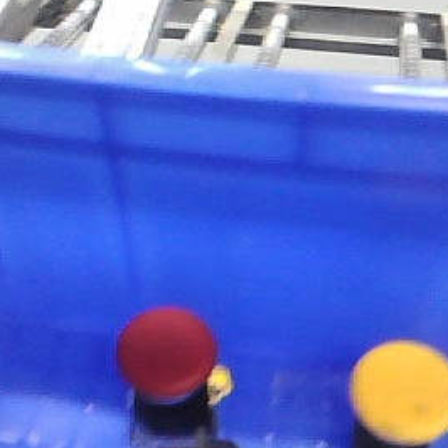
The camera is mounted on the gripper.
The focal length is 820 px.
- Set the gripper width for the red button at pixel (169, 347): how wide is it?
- Approx. 3.7 centimeters.
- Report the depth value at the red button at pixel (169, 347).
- Approx. 30.3 centimeters.
